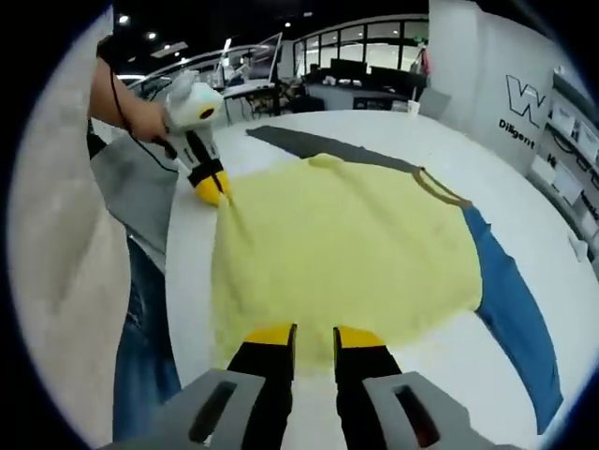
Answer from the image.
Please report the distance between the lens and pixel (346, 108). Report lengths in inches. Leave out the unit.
77.3
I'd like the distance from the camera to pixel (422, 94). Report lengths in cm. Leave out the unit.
165.4
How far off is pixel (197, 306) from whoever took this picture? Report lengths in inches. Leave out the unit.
6.6
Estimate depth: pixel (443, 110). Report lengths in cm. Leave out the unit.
149.0
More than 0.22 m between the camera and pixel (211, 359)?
no
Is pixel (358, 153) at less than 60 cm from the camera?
yes
